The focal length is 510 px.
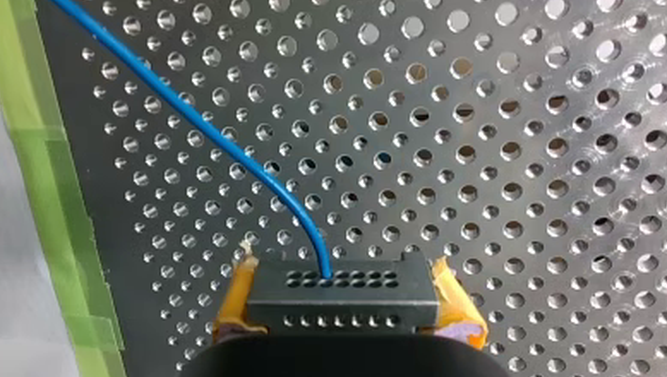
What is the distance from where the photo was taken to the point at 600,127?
0.231 metres

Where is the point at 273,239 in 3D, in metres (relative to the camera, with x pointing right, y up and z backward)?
(-0.034, -0.029, -0.290)

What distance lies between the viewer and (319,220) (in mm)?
279

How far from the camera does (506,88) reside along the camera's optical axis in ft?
0.772

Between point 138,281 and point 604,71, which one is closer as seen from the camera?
point 604,71

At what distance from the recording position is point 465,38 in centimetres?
23.2

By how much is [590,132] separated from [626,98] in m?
0.020

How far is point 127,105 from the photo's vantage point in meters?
0.284

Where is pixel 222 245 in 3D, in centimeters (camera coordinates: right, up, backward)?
(-6.5, -3.4, -30.0)

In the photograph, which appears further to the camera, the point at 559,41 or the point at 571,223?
the point at 571,223

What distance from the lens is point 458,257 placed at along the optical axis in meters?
0.268

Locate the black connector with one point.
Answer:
[343,288]

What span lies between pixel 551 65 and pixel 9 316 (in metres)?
0.385

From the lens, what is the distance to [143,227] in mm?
308

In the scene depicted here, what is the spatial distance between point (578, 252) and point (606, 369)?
0.070 meters

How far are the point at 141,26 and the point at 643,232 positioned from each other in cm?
26.4

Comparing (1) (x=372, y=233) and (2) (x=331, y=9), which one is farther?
(1) (x=372, y=233)

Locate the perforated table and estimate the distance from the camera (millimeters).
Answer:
(522,160), 244 millimeters

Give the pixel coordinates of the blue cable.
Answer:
[198, 124]

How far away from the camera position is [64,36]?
278 millimetres
